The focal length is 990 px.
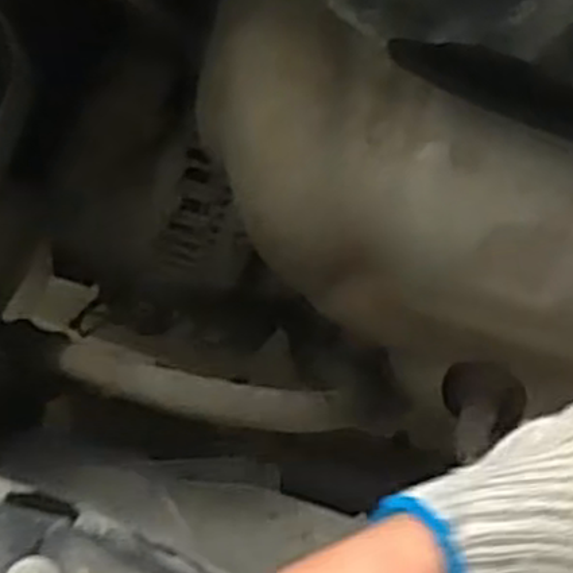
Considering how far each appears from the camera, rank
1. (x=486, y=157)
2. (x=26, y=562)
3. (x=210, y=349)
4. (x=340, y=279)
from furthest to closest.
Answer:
(x=210, y=349) → (x=340, y=279) → (x=486, y=157) → (x=26, y=562)

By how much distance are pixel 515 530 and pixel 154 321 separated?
0.56 metres

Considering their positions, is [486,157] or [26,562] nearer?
[26,562]

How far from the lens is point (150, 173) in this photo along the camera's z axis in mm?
568

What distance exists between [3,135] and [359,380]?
0.32 m

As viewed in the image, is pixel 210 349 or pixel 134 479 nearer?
pixel 134 479

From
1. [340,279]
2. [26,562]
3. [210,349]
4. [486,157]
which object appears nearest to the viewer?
[26,562]

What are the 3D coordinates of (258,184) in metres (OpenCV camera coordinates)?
(-0.013, -0.049, 0.468)

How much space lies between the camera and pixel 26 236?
88.1cm

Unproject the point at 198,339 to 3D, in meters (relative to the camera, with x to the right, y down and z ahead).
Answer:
(-0.072, 0.043, 0.817)

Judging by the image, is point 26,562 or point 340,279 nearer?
point 26,562

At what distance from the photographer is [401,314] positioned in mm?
512

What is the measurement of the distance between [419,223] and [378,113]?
0.178 ft

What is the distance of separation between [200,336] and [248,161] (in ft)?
1.21

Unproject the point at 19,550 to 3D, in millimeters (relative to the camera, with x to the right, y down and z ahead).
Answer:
(-87, 86, 329)

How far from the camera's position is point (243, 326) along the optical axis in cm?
82.5

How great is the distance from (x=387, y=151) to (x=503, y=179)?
54mm

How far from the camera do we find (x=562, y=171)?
43.2cm

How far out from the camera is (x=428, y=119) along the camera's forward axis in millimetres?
448

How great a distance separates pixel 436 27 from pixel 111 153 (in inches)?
10.93

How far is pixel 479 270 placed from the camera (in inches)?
18.19

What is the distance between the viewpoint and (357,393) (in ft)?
2.25

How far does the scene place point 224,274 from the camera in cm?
61.6
